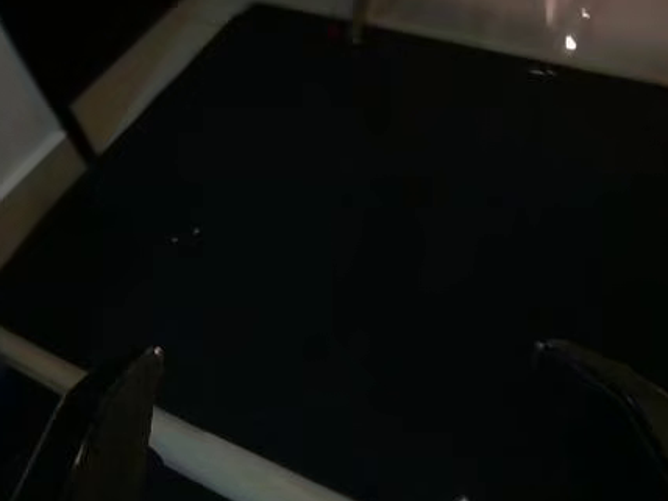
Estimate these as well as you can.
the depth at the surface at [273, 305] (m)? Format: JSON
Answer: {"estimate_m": 0.97}
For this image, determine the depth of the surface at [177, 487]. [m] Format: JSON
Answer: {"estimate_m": 0.82}
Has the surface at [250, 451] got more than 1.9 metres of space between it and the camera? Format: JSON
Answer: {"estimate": false}
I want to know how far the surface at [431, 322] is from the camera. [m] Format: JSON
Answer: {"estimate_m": 0.93}
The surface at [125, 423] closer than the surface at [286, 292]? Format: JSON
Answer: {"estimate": true}
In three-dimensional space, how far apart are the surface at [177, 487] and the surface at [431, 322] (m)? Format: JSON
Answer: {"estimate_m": 0.42}
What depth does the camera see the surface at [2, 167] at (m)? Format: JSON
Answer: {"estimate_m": 1.04}
